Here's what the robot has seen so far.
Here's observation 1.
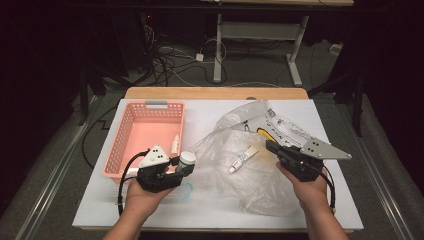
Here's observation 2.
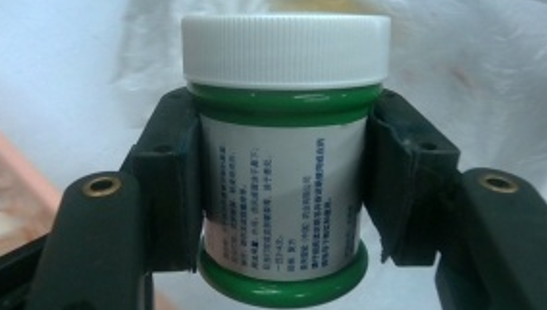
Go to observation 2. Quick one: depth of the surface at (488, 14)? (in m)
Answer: 0.396 m
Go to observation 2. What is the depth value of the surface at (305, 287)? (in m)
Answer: 0.091 m
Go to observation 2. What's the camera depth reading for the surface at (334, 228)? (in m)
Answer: 0.092 m
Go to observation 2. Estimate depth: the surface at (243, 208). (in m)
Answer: 0.090 m
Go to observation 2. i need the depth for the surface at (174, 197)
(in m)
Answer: 0.076 m
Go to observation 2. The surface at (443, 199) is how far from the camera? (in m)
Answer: 0.071 m
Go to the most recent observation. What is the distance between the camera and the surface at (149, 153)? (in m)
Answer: 0.074 m
